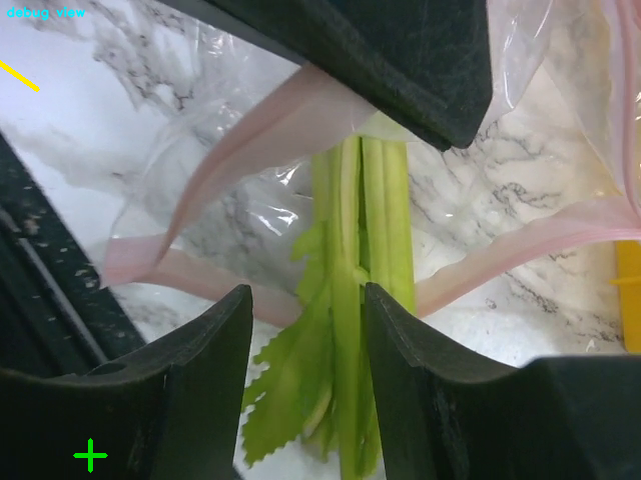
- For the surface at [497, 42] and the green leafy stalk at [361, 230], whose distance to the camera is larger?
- The surface at [497, 42]
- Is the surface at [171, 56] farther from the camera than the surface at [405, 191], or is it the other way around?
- The surface at [171, 56]
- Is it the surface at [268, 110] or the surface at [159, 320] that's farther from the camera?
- The surface at [159, 320]
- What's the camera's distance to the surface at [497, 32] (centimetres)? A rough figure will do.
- 22 cm
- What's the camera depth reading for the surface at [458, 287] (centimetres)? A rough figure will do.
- 20 cm
